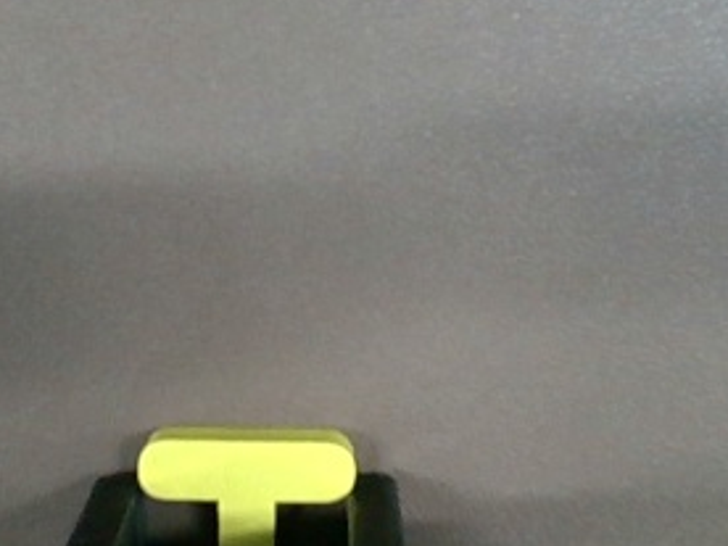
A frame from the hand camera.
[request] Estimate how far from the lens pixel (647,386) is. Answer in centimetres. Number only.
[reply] 16.1
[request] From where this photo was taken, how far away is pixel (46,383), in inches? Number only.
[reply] 6.2
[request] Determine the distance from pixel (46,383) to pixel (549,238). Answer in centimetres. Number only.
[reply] 8.0
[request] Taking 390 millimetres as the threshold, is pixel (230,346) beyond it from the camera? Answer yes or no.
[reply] No
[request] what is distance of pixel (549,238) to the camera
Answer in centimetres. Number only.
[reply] 15.6
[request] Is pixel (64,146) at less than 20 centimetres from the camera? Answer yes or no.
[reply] Yes
